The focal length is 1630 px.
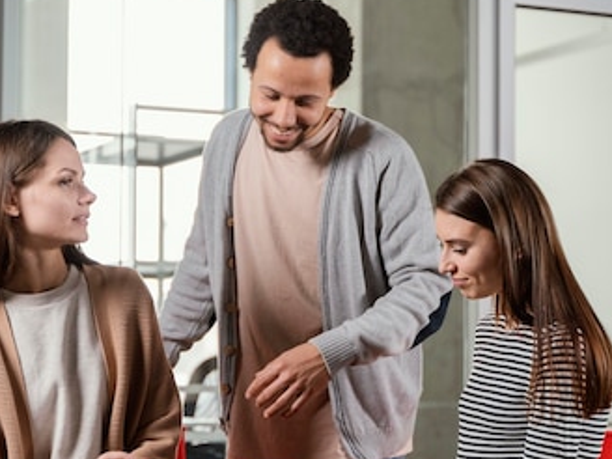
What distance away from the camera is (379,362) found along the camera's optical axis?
3755 millimetres

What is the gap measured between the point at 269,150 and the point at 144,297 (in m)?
0.81

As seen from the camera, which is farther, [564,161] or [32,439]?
[564,161]

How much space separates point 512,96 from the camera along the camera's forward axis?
16.6ft

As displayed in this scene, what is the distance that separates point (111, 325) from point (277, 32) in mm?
1096

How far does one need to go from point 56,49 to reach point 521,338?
6.94ft

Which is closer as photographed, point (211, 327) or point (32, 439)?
point (32, 439)

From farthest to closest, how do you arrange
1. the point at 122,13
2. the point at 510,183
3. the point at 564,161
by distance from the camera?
the point at 564,161 → the point at 122,13 → the point at 510,183

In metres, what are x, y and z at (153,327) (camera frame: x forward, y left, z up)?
(2.96, 0.28, -0.18)

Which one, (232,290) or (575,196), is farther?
(575,196)

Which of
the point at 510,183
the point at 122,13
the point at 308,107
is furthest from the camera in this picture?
the point at 122,13

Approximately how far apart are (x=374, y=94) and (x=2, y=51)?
41.4 inches

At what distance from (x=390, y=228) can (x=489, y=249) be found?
947mm

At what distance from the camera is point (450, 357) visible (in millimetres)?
4817

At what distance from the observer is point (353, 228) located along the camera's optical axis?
11.9ft

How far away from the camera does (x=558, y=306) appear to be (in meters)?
2.56

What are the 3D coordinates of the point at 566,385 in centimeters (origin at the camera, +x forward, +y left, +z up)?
(249, -40, -24)

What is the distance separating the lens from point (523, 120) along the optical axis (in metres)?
5.09

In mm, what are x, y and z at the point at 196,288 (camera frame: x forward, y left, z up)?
(3766, 253, -136)

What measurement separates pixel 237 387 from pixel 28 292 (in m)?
0.85

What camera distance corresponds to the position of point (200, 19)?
4499 mm

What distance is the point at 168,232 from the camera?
14.5 ft

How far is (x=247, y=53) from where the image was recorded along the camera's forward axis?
385 cm
